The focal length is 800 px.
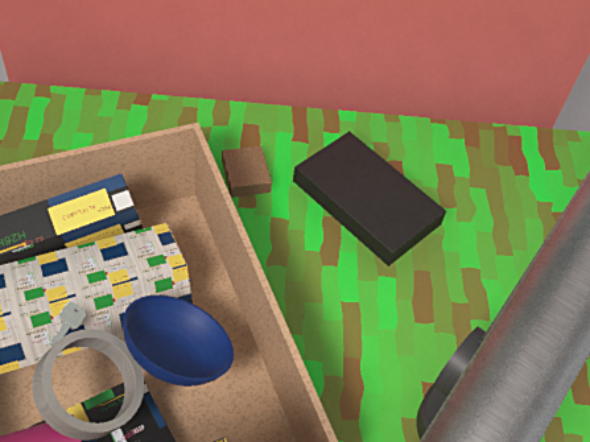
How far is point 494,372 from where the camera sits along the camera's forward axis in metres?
0.432

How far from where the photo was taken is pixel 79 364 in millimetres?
821

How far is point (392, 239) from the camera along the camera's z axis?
91.8cm

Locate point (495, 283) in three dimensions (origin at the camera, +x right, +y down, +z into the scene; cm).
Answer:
(23.5, 7.3, 92.9)

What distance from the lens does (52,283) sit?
780 millimetres

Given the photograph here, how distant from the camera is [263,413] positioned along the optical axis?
80.6 cm

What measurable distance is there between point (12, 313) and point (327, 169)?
0.405 m

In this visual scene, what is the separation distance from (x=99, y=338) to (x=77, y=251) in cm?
13.8

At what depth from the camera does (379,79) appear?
1212 mm

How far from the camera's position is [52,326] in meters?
0.772

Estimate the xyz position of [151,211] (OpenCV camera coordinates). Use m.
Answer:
(-0.169, -0.011, 0.944)

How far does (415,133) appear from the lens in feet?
3.484

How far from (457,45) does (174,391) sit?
0.654 metres

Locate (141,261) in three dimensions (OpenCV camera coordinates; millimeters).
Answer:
(-153, 41, 801)

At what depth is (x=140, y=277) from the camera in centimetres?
78.2
